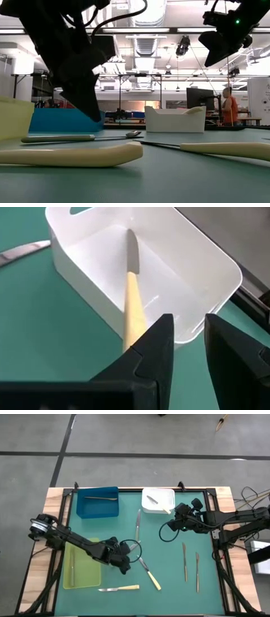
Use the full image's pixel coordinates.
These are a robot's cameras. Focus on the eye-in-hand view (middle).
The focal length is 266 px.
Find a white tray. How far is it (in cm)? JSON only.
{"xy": [190, 243], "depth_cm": 33.2}
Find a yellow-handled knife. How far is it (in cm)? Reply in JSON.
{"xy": [130, 288], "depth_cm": 27.0}
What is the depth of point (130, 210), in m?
0.36
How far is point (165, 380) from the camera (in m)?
0.07
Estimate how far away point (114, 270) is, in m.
0.34
